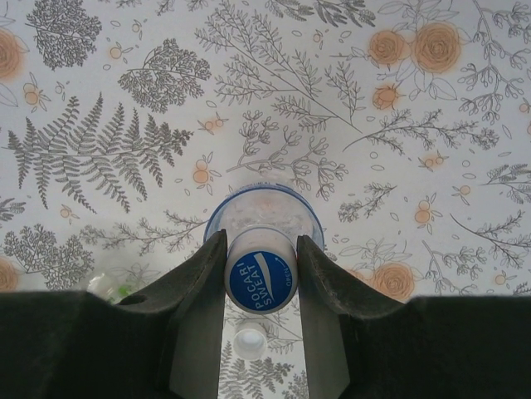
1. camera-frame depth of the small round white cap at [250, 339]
Around 30 cm.
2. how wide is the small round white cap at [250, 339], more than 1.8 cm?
Yes.
